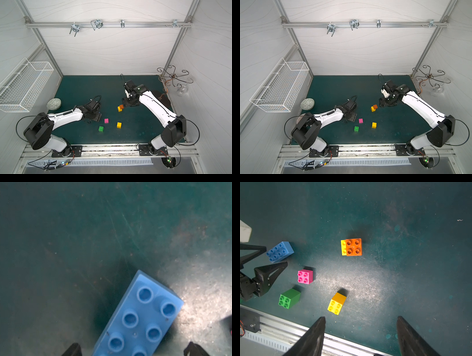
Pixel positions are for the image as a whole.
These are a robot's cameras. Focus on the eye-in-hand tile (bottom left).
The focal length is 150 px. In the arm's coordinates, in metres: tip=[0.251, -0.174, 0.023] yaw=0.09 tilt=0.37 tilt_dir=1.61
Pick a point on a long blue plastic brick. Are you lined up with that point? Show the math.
Long blue plastic brick: pixel (135, 329)
Going straight down, the gripper lands at: (134, 354)
Gap right in the image ≈ 0.000 m
Gap up in the image ≈ 0.019 m
Image right, in the arm's axes = (cos(yaw), sin(yaw)) = (cos(0.09), sin(0.09)) = (0.996, 0.090)
Image up, in the arm's axes = (-sin(yaw), cos(yaw)) = (-0.090, 0.996)
Move = gap right * image right + gap up * image up = 0.000 * (0.996, 0.090) + 0.019 * (-0.090, 0.996) = (-0.002, 0.019) m
Goal = tip + move = (0.251, -0.174) + (-0.002, 0.019) = (0.249, -0.155) m
Distance to move = sqrt((-0.002)^2 + 0.019^2) = 0.019 m
Lined up (within 0.02 m)? 0.019 < 0.02, so yes
